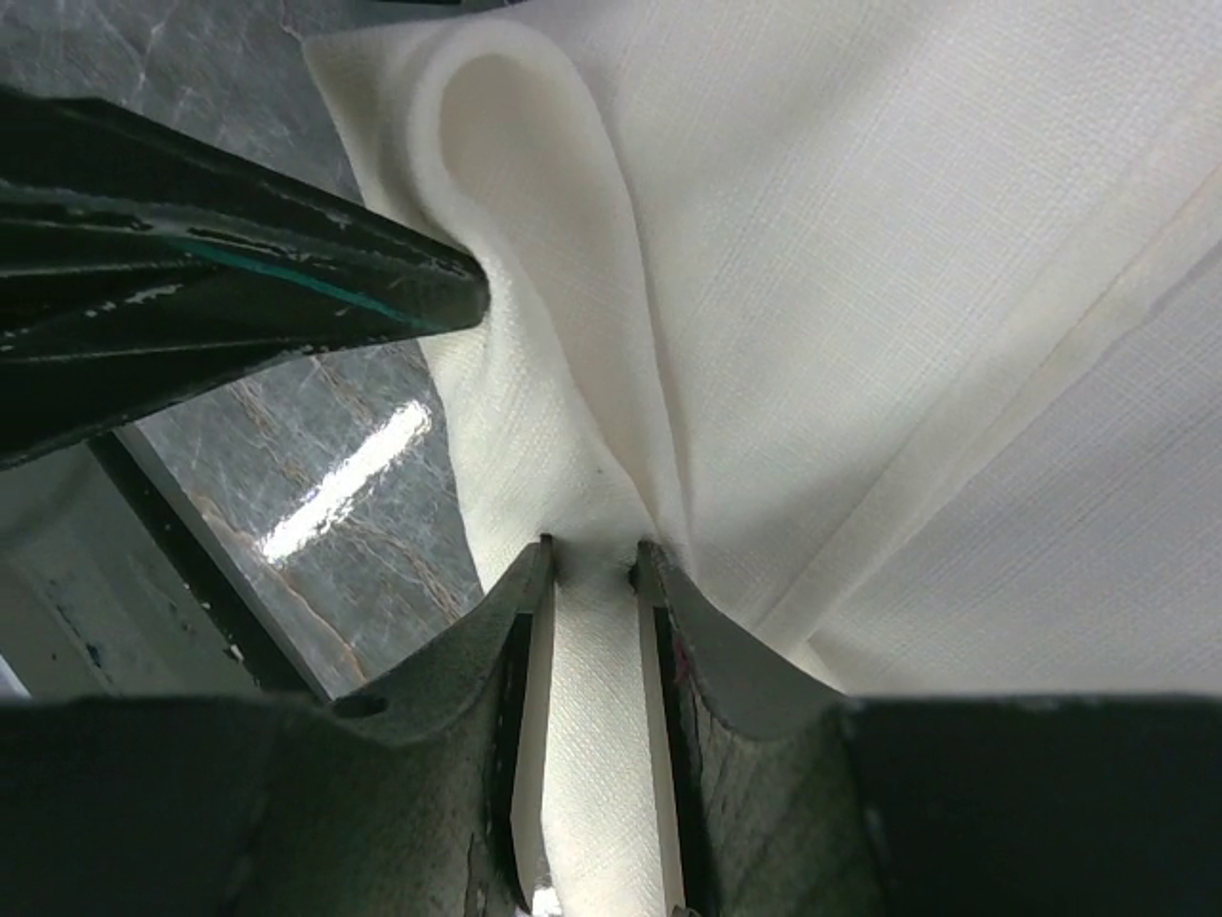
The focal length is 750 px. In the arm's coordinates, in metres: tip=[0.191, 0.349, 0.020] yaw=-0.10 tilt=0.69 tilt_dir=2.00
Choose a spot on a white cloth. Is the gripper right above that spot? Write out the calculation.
White cloth: at (854, 323)
Where the gripper would land: (610, 552)
Error right in the picture ≈ 0.044 m
Error up in the picture ≈ 0.048 m
Picture right, in the arm's axes = (cos(yaw), sin(yaw)) = (cos(-0.10), sin(-0.10)) = (0.995, -0.100)
Picture up, in the arm's axes = (-sin(yaw), cos(yaw)) = (0.100, 0.995)
Move = error right * picture right + error up * picture up = 0.044 * (0.995, -0.100) + 0.048 * (0.100, 0.995) = (0.049, 0.043) m
Target = tip + move = (0.191, 0.349) + (0.049, 0.043) = (0.240, 0.392) m
Length of the move = sqrt(0.049^2 + 0.043^2) = 0.065 m
Lined up (within 0.02 m)? 0.065 >= 0.02, so no
